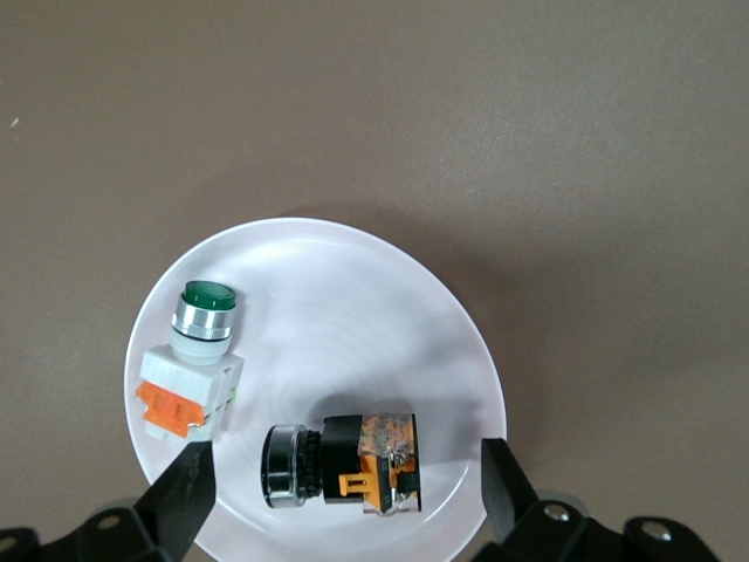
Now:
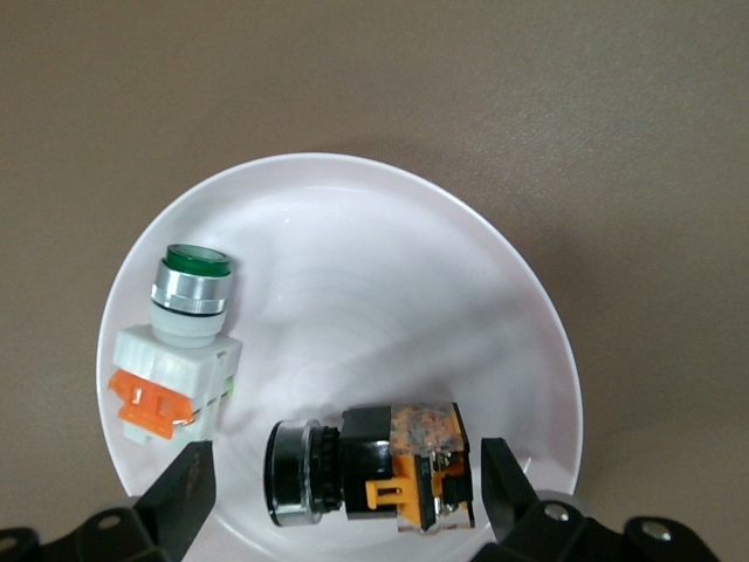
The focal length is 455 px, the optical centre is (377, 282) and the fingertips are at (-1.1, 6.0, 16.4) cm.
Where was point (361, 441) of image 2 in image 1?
[337, 444]
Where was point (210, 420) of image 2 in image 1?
[217, 423]
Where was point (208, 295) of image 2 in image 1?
[218, 325]
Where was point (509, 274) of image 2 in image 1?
[454, 317]
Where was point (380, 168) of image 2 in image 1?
[356, 232]
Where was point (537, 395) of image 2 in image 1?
[474, 410]
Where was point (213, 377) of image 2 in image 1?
[220, 389]
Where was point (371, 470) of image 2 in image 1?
[344, 466]
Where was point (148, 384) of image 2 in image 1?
[168, 394]
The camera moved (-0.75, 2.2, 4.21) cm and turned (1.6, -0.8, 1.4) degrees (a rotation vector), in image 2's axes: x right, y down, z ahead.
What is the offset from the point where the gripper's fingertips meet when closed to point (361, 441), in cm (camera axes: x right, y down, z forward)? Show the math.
Same point in image 1: (337, 444)
Lens distortion: small
Corrected for the turn = (337, 444) rotated by (-1.6, 0.8, -1.4) degrees = (347, 459)
Shift in y = 459 - 441 = 18 px
Pixels from centre = 459 - 282 = 177 px
Depth = (focal length * move down - pixels from centre * move ahead) / shift = (455 * 2.2 - 177 * 4.21) / 18 = (1001 - 745.17) / 18 = 255.83 / 18 = 14.2 cm
Right of the camera = (x - centre x) * depth / focal length = (361 - 377) * 14.2 / 455 = -0.5 cm
Down from the camera = (y - centre y) * depth / focal length = (441 - 282) * 14.2 / 455 = 5.0 cm
Offset = (right, down, depth) - fingertips = (-0.5, 5.0, 14.2) - (-1.1, 6.0, 16.4) = (0.6, -1.0, -2.2) cm
Between the fingers? maybe
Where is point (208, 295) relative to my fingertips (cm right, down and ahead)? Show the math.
Same point in image 1: (218, 325)
Lens distortion: small
Corrected for the turn = (218, 325) rotated by (-1.6, 0.8, -1.4) degrees = (226, 341)
Shift in y = 341 - 295 = 46 px
Pixels from centre = 341 - 282 = 59 px
Depth = (focal length * move down - pixels from centre * move ahead) / shift = (455 * 2.2 - 59 * 4.21) / 46 = (1001 - 248.39) / 46 = 752.61 / 46 = 16.4 cm
Right of the camera = (x - centre x) * depth / focal length = (208 - 377) * 16.4 / 455 = -6.1 cm
Down from the camera = (y - centre y) * depth / focal length = (295 - 282) * 16.4 / 455 = 0.5 cm
Offset = (right, down, depth) - fingertips = (-6.1, 0.5, 16.4) - (-1.1, 6.0, 16.4) = (-5.0, -5.5, 0.0) cm
Between the fingers? no
